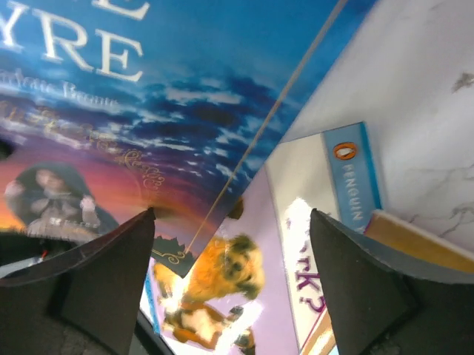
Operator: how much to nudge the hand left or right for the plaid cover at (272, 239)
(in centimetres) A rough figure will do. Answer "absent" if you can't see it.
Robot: absent
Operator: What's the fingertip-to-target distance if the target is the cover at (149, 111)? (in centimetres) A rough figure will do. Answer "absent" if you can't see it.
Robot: 7
